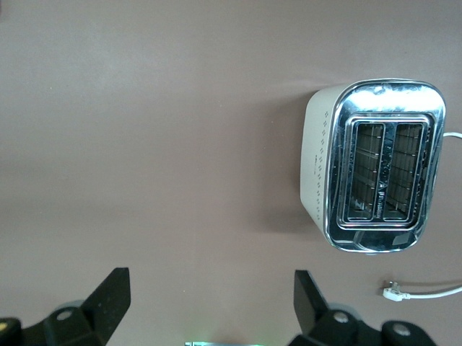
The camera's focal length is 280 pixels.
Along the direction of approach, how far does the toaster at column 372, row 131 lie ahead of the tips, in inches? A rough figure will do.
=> 9 inches in the pointing direction.
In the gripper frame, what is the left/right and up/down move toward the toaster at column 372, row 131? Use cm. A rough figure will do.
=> It's 21 centimeters right and 9 centimeters up.
